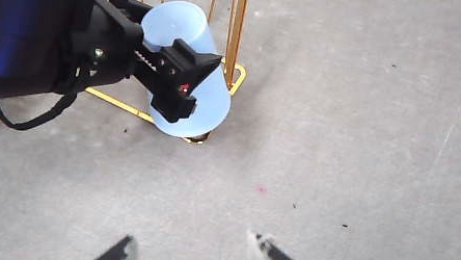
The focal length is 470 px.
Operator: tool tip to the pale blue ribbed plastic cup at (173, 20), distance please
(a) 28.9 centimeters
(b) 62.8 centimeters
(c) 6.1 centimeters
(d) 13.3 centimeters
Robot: a
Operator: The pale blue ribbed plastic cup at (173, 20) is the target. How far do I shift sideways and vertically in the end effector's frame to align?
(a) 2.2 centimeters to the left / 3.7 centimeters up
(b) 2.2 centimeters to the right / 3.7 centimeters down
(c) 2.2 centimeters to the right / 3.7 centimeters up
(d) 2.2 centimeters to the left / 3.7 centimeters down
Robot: a
